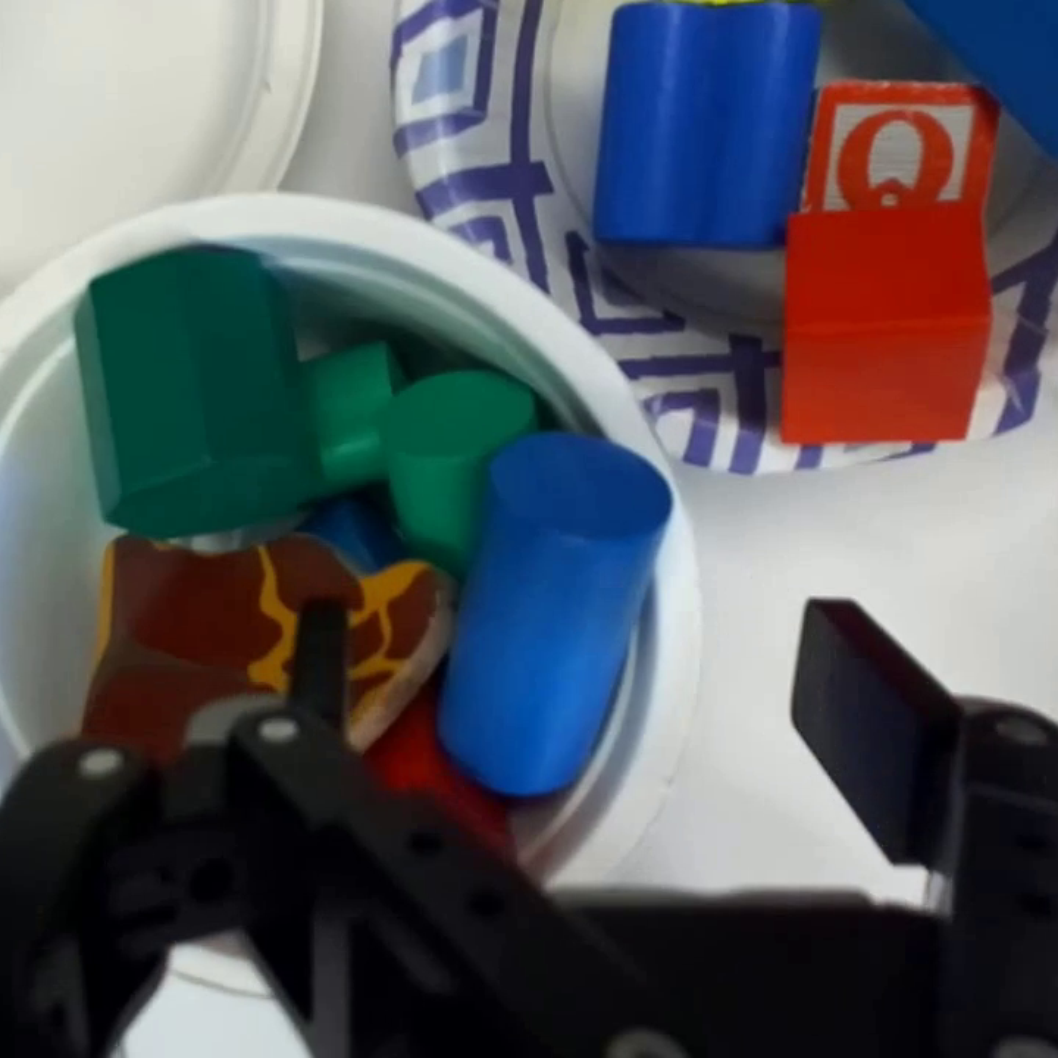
gripper aperture needed for the blue cylinder seen at column 576, row 512? Use centimetres. Use a full sentence.
The real width of the blue cylinder seen at column 576, row 512 is roughly 2.9 cm.
How far does the white bowl seen at column 8, row 534 sit from the small blue block seen at column 347, row 523? Use centimetres. Use a full sentence.
The small blue block seen at column 347, row 523 and the white bowl seen at column 8, row 534 sit about 7.3 cm from each other.
Find the depth of the small blue block seen at column 347, row 523. Use centimetres. Use a full sentence.
The small blue block seen at column 347, row 523 appears at a camera distance of 22.0 cm.
